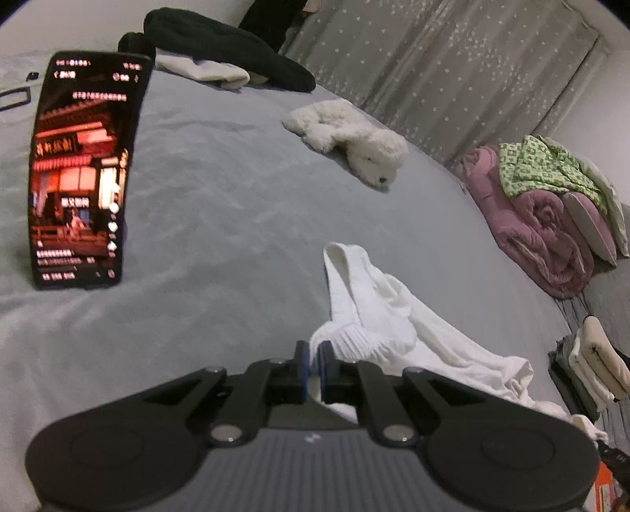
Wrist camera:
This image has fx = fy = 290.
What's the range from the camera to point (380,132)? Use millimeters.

Roughly 519 mm.

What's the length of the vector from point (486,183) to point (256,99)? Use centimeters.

Roughly 103 cm.

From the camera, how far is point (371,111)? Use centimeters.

Roughly 203 cm.

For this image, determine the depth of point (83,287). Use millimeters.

Roughly 164 mm.

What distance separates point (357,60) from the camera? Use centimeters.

Roughly 181 cm.

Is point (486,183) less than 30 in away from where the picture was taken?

No.

